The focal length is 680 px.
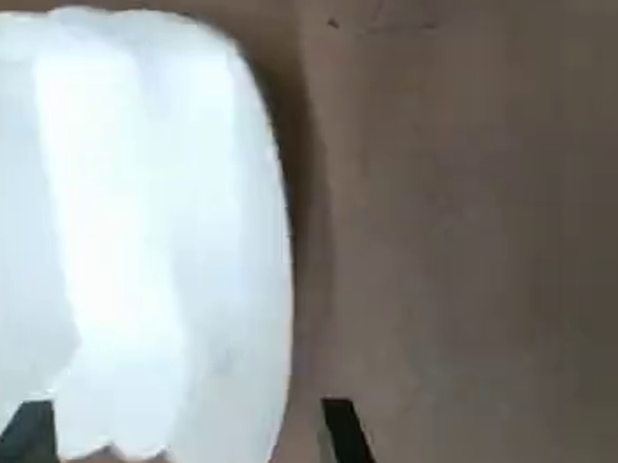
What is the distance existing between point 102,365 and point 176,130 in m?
0.096

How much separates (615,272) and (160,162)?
0.477 feet

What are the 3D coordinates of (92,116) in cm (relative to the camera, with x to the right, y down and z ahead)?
(-7.0, -3.7, 21.3)

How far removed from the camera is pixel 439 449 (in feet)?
0.849

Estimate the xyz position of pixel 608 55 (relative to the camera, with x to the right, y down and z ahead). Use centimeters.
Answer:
(8.2, -4.9, 19.4)

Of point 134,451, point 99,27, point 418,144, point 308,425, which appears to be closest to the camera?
point 99,27

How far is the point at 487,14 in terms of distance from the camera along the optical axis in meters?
0.194

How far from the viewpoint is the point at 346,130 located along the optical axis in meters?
0.213

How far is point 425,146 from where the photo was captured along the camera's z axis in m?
0.212

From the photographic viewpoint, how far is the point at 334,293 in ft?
0.783

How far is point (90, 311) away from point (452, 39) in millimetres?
155

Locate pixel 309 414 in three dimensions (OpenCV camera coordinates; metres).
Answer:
(0.000, 0.068, 0.262)

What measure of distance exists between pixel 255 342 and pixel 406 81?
0.093m

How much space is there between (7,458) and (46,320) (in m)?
0.125

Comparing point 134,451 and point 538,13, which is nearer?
point 538,13

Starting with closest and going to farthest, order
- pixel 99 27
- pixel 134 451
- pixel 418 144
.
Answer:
pixel 99 27
pixel 418 144
pixel 134 451

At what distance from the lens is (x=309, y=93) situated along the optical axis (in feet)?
0.690

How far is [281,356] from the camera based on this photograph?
8.30 inches

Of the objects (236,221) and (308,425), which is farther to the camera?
(308,425)

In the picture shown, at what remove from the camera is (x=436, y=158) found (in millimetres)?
213

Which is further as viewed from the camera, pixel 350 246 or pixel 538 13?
pixel 350 246

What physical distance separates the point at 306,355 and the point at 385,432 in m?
0.042

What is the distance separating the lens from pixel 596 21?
191 mm
